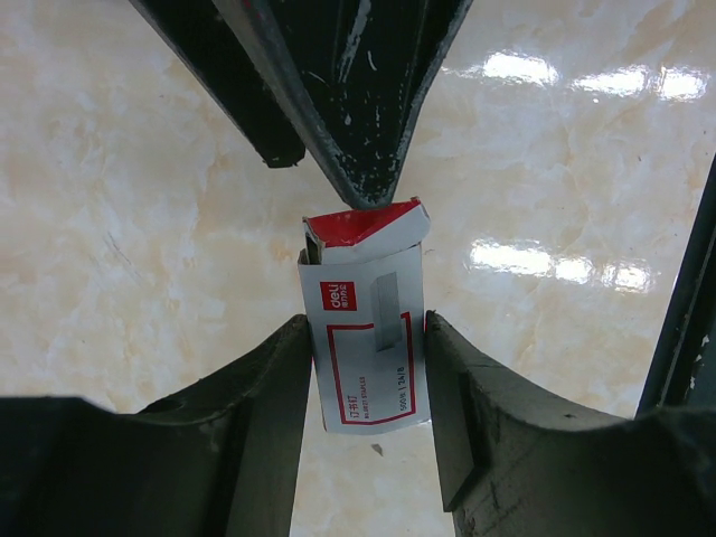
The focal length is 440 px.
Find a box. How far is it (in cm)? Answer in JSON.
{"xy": [361, 257], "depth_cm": 12.3}
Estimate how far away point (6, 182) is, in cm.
27.1
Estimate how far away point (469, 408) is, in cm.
8.2
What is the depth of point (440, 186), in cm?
23.0
